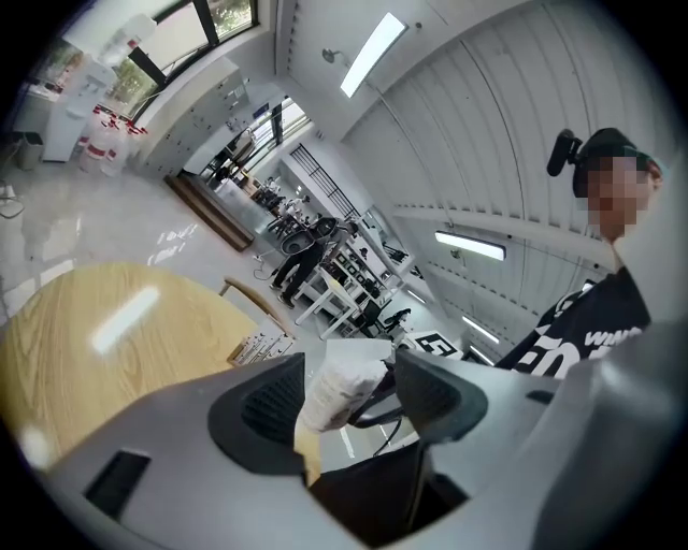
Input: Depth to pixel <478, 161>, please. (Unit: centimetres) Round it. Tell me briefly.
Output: The range from the camera to pixel <478, 161> is 126 cm.
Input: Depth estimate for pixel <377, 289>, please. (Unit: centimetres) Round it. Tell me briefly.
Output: Along the camera's viewing axis, pixel <377, 289> is 393 cm out.
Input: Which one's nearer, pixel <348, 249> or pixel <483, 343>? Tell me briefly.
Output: Between pixel <348, 249> and pixel <483, 343>, the one closer to the camera is pixel <348, 249>.
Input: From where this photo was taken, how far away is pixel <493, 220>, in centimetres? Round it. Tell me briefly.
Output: From the viewpoint of this photo, pixel <493, 220> is 158 cm away.
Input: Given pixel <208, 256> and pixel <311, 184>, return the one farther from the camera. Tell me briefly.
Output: Comparing pixel <208, 256> with pixel <311, 184>, the object at greater depth is pixel <311, 184>.
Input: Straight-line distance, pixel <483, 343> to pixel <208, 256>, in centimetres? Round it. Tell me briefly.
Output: Between pixel <483, 343> and pixel <208, 256>, the distance is 716 cm.
